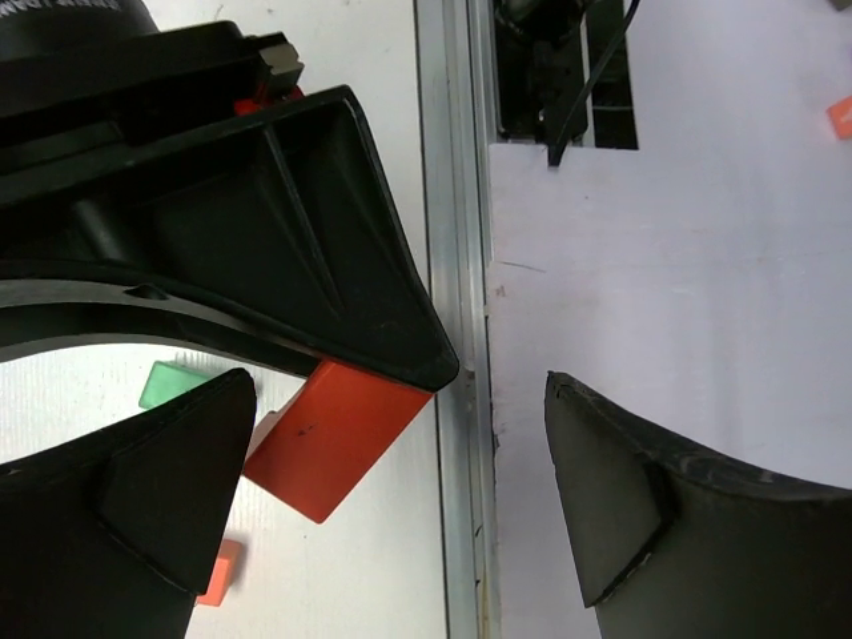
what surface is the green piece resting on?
the green piece is on the white surface.
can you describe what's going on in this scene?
a wrist camera looks down at pale work surfaces split by a silver metal strip, with dark gripper parts along the edges. a few small coloured pieces are scattered about, and there's a dark opening with a cable near the top.
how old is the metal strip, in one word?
can't tell, a photo doesn't show its age.
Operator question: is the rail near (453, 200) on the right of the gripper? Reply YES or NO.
YES
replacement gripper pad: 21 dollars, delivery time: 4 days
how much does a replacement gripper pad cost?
21 dollars
